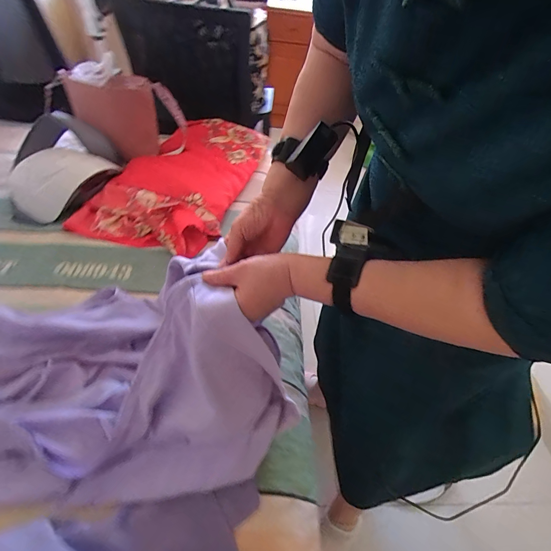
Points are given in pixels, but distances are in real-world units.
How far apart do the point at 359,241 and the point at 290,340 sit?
1.134 ft

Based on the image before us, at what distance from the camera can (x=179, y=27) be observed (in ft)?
3.59

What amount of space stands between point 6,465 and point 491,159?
626 mm

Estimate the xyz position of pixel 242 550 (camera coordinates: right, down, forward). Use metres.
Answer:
(-0.042, 0.351, 0.401)

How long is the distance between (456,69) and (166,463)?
1.725ft

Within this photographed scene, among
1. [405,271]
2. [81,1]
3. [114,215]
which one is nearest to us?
[405,271]

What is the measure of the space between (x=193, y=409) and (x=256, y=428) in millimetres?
94

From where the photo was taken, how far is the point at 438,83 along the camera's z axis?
194mm

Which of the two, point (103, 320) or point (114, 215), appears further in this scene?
point (114, 215)

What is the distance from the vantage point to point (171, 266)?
1.833ft

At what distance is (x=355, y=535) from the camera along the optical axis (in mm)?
787

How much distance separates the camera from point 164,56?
3.568ft

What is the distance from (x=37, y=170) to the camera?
0.79 metres

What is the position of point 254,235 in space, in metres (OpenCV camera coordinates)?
(-0.029, -0.055, 0.438)

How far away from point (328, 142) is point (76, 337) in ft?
1.67

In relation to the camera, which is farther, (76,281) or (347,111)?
(76,281)

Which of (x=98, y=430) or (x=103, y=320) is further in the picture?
(x=103, y=320)

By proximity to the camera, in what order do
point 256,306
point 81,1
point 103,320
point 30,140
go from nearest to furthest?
1. point 256,306
2. point 103,320
3. point 30,140
4. point 81,1

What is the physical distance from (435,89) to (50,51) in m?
2.37

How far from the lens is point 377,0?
208 mm

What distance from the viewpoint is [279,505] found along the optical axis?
1.492 ft

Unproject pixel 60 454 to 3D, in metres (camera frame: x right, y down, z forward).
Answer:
(-0.291, 0.243, 0.426)

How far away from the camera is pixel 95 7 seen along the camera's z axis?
166.5 centimetres
